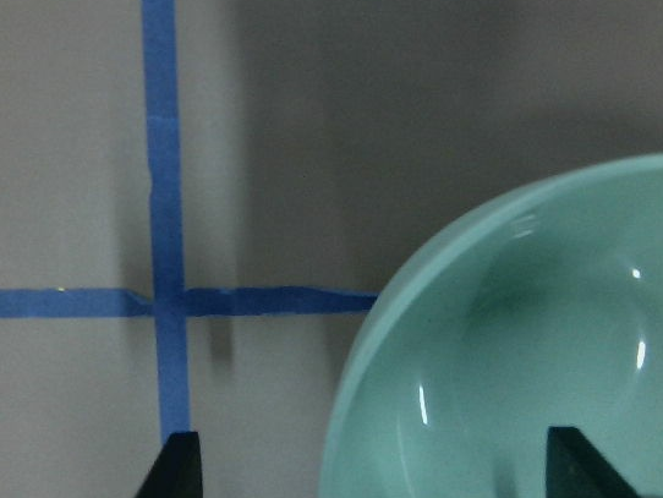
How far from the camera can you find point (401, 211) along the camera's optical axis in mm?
184

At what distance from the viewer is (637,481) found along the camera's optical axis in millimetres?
188

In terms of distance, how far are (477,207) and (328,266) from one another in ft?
0.17

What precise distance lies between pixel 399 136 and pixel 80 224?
0.342 feet

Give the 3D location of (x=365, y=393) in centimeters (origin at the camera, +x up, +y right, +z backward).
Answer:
(-4.1, 1.0, -16.4)

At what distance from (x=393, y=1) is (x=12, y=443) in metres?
0.19

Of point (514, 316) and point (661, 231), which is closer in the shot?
point (661, 231)

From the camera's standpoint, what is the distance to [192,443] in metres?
0.14

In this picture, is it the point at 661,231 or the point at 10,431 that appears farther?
the point at 10,431

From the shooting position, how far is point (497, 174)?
7.22 inches

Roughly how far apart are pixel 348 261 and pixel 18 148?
0.11 meters

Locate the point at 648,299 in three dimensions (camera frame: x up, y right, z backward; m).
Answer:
(-0.016, 0.101, -0.182)

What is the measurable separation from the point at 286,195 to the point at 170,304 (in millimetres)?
52

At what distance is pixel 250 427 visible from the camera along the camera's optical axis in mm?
195

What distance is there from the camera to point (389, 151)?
7.07 inches

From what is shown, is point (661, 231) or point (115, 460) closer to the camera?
point (661, 231)

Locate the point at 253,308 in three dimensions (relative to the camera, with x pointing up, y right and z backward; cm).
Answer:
(-2.0, -2.6, -18.7)

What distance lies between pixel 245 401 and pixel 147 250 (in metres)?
0.06

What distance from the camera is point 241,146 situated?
0.18 meters

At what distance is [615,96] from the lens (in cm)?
18.1

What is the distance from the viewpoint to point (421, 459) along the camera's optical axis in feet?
0.59
